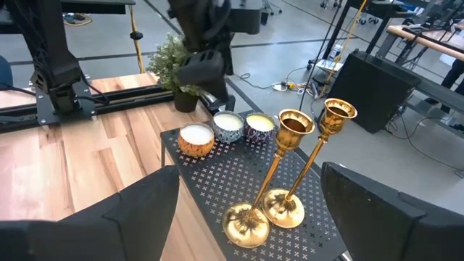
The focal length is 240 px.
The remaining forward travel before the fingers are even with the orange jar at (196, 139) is 26.5 cm.
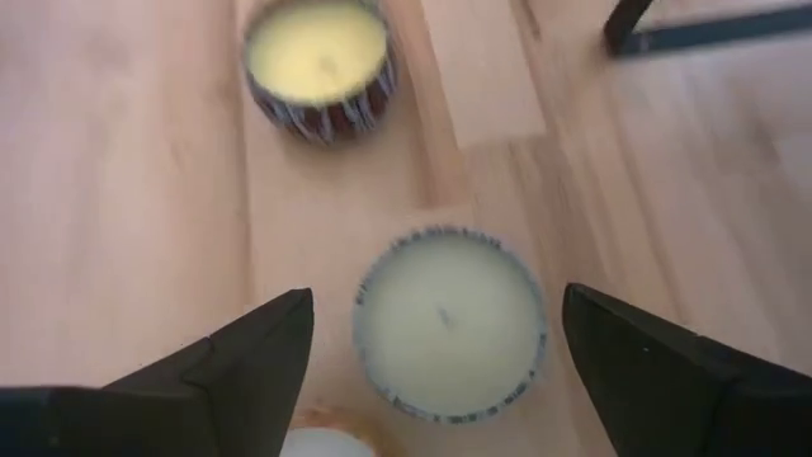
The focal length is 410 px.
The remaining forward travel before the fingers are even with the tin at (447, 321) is 1.9 cm.
